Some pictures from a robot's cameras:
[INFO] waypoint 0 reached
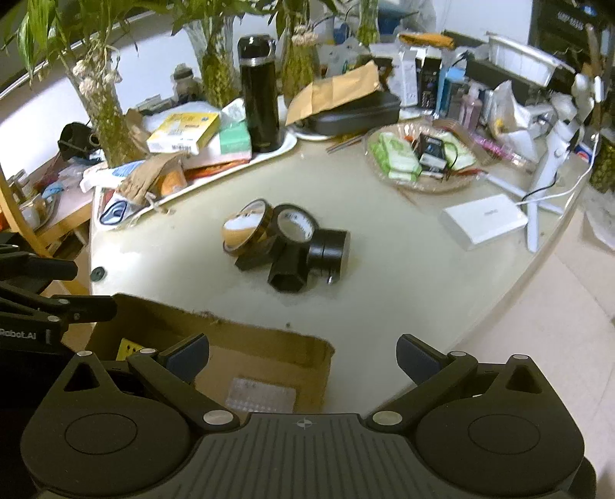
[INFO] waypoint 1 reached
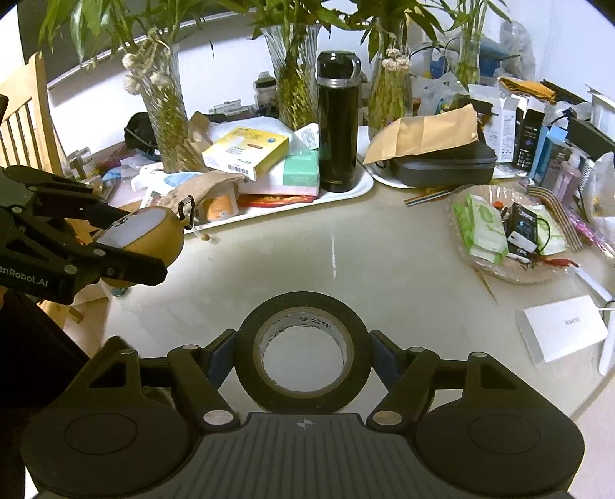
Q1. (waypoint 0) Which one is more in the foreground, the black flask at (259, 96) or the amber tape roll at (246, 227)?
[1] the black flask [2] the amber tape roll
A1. [2]

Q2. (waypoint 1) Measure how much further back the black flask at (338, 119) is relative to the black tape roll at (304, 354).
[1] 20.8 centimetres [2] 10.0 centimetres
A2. [2]

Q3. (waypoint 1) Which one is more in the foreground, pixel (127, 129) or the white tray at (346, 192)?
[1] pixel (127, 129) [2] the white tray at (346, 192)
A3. [2]

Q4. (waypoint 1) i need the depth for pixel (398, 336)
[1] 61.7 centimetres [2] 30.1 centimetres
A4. [2]

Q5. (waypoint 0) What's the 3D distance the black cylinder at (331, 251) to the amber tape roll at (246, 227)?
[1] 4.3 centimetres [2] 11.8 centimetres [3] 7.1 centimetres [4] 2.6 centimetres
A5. [2]

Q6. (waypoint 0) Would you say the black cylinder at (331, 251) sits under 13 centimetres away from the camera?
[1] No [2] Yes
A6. [1]

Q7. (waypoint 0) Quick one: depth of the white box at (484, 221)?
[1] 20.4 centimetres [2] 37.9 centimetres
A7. [2]

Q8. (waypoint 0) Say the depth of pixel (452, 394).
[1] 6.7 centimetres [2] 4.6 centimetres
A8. [1]

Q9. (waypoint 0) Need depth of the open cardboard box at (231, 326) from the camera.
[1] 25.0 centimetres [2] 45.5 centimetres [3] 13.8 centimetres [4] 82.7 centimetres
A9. [1]

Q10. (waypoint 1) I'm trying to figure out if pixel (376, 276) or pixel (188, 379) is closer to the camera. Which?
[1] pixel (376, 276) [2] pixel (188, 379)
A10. [2]

